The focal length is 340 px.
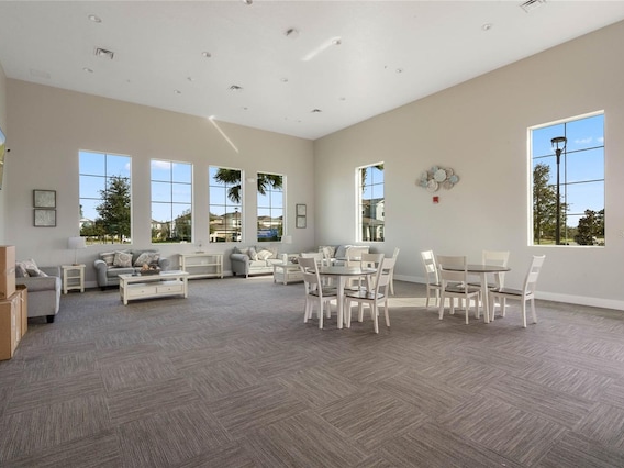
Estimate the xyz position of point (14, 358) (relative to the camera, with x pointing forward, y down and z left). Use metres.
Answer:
(3.33, 1.23, 2.94)

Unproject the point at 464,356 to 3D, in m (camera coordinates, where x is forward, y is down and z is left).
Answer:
(3.45, 1.22, -1.52)

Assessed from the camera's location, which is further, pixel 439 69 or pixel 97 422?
pixel 439 69

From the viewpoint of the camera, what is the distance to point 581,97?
576 cm

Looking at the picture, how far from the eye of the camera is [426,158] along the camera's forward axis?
8165 mm

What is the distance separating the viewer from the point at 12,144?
7.06 metres

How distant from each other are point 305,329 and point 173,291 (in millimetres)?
3217

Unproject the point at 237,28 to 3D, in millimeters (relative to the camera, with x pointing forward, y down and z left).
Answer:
(5274, -3188, 1151)

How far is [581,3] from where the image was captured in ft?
15.9

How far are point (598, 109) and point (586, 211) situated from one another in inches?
65.3

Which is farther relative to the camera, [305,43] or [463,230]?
[463,230]

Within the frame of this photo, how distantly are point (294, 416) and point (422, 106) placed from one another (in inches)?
307

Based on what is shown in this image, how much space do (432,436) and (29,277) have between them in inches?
213

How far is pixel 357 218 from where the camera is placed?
33.4 ft

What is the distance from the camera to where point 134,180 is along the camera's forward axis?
333 inches

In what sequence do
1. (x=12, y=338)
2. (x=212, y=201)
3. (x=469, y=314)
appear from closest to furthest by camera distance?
1. (x=12, y=338)
2. (x=469, y=314)
3. (x=212, y=201)

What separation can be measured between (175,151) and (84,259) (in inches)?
137

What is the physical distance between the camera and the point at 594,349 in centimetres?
364

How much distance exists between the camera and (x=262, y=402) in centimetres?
251

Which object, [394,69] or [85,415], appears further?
[394,69]

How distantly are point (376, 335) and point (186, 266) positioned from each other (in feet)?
21.4

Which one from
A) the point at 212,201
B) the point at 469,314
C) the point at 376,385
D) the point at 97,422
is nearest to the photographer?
the point at 97,422

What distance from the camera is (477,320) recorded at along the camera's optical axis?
4825mm
